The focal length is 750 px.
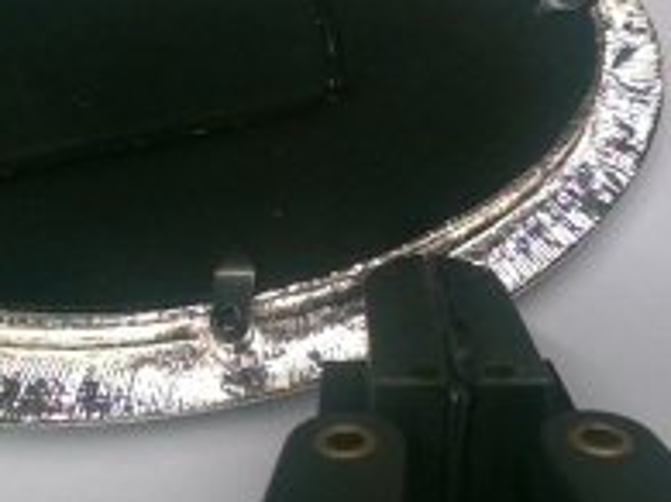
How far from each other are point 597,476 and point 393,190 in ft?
0.20

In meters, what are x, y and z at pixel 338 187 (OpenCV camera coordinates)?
(0.001, -0.010, 0.116)

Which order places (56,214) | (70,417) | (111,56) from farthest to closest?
(111,56), (56,214), (70,417)

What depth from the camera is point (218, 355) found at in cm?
9.5

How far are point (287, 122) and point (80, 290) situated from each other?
4.7 cm

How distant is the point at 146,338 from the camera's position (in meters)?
0.10

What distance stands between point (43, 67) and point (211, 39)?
0.100ft

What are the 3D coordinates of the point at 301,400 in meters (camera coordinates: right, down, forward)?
(-0.004, 0.019, 0.096)

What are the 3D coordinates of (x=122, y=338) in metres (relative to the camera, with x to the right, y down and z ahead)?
(-0.027, 0.011, 0.097)

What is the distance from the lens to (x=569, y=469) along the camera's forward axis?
0.205 ft

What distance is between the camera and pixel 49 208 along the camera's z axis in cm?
11.4

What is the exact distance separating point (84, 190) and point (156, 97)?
0.02 metres

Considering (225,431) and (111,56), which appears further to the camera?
(111,56)

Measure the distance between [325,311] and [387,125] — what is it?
4.2 cm

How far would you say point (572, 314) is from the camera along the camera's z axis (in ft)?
0.36

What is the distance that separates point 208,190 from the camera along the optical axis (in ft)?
0.38

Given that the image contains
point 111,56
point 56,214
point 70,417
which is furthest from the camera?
point 111,56

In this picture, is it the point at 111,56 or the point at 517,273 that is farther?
the point at 111,56

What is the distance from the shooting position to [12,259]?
0.346 ft

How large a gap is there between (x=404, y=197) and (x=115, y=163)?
4.7cm

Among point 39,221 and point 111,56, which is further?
point 111,56

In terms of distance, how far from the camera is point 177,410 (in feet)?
0.30

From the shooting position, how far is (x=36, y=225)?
111 mm
